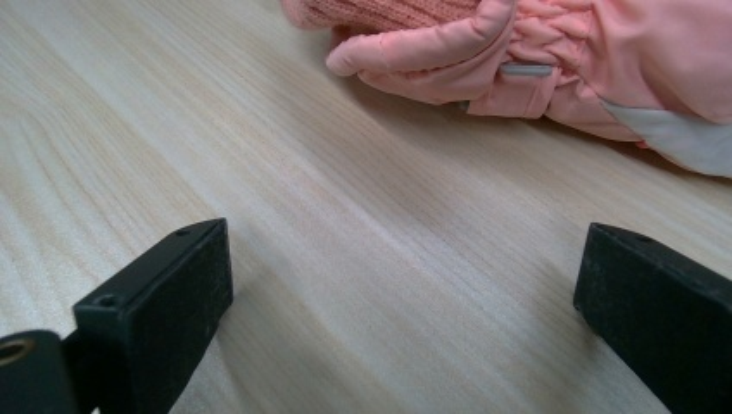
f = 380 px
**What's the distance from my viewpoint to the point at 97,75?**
5in

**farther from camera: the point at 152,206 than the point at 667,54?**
Yes

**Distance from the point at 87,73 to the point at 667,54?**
7in

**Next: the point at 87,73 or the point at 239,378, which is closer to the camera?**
The point at 239,378

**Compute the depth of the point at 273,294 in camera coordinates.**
4in

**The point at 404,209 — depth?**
4in

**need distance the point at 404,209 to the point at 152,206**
3in

